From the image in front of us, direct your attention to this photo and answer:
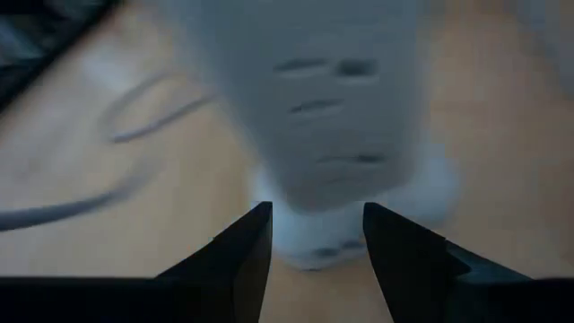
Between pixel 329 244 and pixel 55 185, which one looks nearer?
pixel 329 244

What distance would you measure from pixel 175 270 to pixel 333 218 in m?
0.09

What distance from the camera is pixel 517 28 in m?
0.19

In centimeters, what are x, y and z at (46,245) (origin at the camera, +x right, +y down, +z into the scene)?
(-16.1, 5.4, 19.0)

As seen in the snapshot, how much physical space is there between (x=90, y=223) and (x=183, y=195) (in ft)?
0.23

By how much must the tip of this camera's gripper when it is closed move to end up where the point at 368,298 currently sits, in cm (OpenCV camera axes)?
(2.2, 3.6, 0.9)

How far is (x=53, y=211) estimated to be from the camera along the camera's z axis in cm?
21.0

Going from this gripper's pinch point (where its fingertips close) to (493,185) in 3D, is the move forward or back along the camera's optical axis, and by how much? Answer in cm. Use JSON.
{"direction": "forward", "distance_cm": 2.2}

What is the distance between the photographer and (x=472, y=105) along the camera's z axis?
0.531 feet

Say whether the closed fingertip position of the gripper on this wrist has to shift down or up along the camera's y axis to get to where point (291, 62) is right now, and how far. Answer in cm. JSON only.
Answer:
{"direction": "up", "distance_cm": 4.6}

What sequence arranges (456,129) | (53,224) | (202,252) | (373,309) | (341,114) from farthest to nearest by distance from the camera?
(53,224) → (456,129) → (373,309) → (341,114) → (202,252)

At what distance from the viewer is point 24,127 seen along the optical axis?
1.017ft

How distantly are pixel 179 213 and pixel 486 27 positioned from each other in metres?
0.24

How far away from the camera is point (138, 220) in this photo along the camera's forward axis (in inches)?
7.13

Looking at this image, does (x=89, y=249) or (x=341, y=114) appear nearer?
(x=341, y=114)

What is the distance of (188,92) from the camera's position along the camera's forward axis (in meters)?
0.26

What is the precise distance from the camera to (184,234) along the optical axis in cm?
16.4

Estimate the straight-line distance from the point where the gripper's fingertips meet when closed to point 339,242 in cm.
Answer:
3.0

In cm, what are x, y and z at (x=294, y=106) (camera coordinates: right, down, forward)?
(0.2, -1.8, 8.9)

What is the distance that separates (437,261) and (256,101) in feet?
0.21

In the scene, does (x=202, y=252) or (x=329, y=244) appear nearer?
(x=202, y=252)

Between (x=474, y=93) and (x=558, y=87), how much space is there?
38mm

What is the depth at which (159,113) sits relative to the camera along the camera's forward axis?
250mm

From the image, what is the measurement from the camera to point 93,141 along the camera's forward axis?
25.4 cm

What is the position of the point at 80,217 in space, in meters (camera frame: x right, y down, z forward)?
(-0.144, 0.037, 0.198)

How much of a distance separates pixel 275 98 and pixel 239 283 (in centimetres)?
5.2

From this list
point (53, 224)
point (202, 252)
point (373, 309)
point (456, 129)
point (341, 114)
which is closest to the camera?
point (202, 252)
